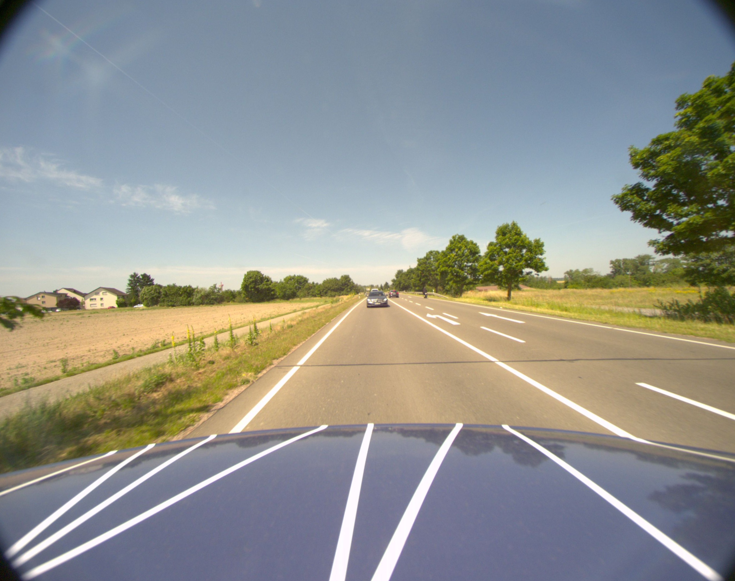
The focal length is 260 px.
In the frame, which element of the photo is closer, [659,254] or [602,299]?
[659,254]

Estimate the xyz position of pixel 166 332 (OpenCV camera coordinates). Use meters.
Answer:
(-17.04, 3.56, 22.61)

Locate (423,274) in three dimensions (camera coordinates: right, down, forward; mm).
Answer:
(12102, -3415, 56262)

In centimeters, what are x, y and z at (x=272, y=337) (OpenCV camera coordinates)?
(-384, 191, 1068)

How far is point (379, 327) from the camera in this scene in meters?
11.2

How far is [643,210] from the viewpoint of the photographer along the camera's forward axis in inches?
392

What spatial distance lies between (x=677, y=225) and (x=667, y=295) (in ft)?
80.7

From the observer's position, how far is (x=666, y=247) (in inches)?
361

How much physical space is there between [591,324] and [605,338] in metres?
3.40

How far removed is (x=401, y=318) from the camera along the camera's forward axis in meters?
14.4

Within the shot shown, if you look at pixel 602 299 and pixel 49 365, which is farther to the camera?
pixel 602 299

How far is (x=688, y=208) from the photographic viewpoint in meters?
9.23

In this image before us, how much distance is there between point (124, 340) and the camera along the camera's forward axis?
18.9 metres

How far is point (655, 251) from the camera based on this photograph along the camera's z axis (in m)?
9.43

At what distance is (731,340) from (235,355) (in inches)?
551

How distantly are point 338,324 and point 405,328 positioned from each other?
12.1ft

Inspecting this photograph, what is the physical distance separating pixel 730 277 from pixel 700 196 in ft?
292

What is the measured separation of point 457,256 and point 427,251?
20030 mm

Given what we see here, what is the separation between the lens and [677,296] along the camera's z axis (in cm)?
2401

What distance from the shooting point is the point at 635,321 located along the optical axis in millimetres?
10662

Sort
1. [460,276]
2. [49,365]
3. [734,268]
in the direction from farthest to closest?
[734,268]
[460,276]
[49,365]

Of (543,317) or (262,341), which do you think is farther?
(543,317)

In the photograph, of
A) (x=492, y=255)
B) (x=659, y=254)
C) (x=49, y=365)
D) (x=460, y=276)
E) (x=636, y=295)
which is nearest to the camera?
(x=659, y=254)
